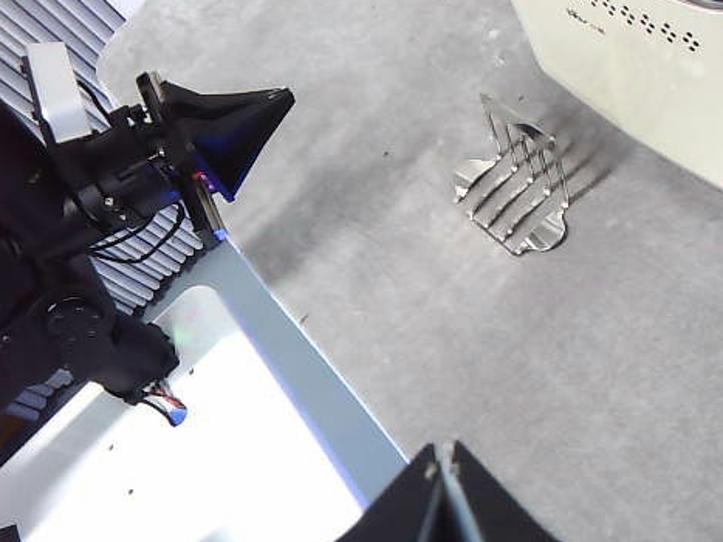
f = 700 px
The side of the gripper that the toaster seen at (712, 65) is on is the right.
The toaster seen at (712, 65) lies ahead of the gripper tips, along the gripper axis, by 25.1 cm.
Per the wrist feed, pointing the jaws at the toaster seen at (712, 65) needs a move up.
